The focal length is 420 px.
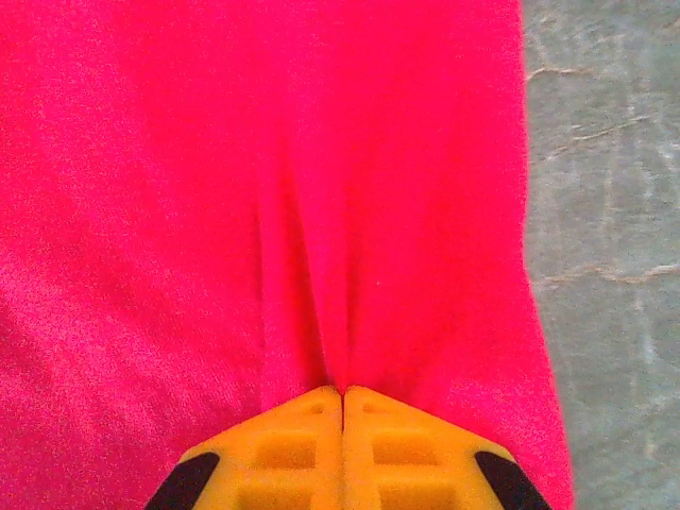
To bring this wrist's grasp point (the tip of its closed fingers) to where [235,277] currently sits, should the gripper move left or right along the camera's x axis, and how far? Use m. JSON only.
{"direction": "left", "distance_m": 0.025}

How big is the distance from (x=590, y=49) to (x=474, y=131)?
4.0 cm

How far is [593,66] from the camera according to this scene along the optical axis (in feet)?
0.331

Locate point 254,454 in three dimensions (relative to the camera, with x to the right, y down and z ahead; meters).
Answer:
(-0.015, 0.033, 0.067)

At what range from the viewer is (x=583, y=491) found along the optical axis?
118mm

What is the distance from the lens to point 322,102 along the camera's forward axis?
0.089m

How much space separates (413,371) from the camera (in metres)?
0.095

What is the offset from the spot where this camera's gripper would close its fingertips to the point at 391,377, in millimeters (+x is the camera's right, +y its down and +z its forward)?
(10, -6, 2)

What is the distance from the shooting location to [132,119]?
0.089 metres

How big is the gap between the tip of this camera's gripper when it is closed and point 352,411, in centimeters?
1.7

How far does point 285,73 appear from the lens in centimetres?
8.7

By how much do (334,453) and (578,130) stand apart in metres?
0.094

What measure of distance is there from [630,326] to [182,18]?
134mm

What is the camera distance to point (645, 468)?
0.392 feet

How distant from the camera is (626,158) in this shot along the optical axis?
0.346 ft

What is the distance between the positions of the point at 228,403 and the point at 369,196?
0.058 m

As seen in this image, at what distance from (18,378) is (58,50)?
0.239ft

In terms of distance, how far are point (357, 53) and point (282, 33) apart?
0.053ft

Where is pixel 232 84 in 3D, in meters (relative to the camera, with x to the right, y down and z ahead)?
(-0.024, -0.036, 0.088)

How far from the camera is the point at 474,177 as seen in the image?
91 mm

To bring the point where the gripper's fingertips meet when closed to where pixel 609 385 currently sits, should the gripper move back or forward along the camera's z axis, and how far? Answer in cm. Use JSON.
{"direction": "forward", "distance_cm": 2.0}

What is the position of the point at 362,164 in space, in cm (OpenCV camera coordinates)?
(0.4, -1.9, 9.2)
